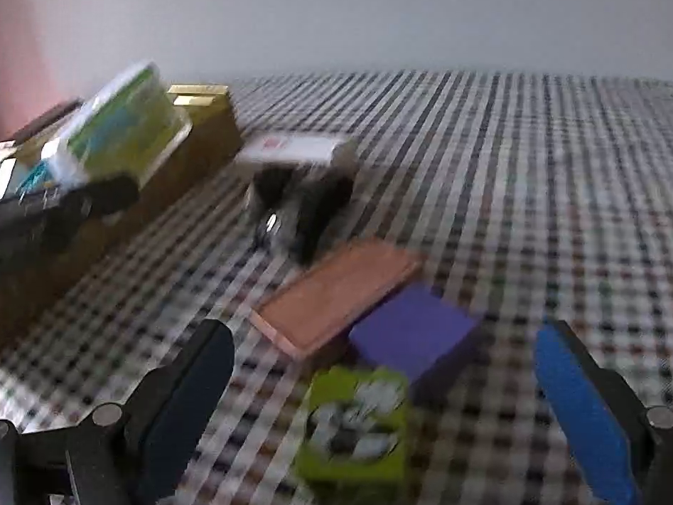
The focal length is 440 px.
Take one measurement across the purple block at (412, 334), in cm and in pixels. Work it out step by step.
Real size ≈ 4.1 cm
Edges: (377, 307), (459, 370)
Size in the image = sqrt((459 - 377)^2 + (370 - 307)^2) = 103 px
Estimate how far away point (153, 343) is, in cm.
18.3
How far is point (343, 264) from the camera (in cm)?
19.8
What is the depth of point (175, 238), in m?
0.256
